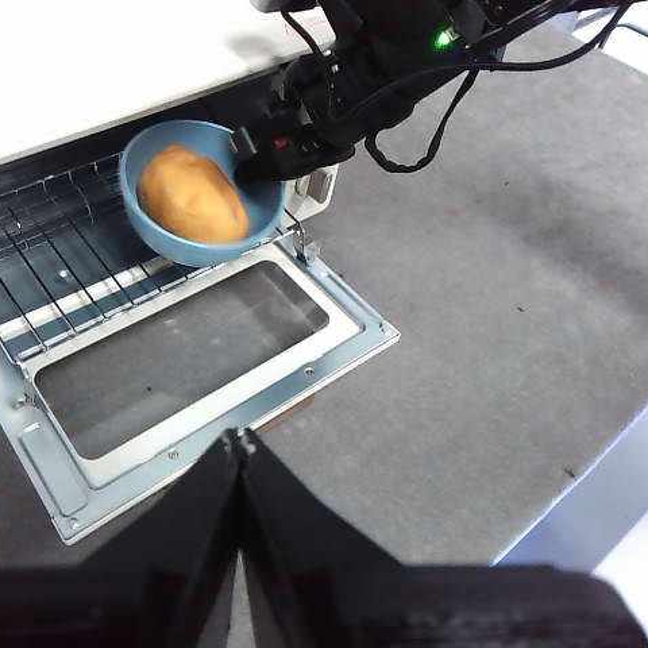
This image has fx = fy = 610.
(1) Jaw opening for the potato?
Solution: 8.8 cm
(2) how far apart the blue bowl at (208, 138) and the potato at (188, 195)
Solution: 6.0 cm
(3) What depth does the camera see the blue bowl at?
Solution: 47.4 cm
